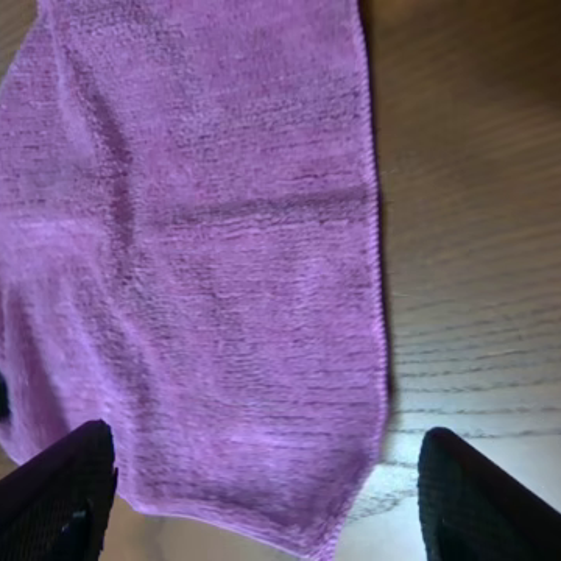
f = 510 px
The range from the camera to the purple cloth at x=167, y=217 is 26 centimetres.
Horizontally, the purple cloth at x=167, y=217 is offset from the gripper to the left.
